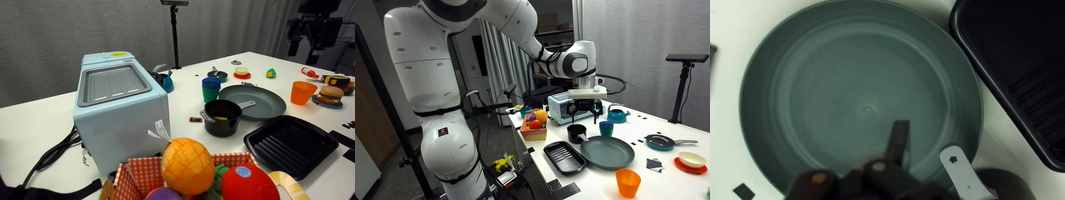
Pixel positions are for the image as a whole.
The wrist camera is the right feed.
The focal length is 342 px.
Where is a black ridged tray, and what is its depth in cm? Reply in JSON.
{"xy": [1041, 21], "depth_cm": 36.5}
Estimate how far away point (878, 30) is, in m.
0.352
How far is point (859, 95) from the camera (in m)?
0.383
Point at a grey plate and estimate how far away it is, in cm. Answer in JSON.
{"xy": [858, 72], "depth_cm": 37.4}
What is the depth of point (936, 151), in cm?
40.6
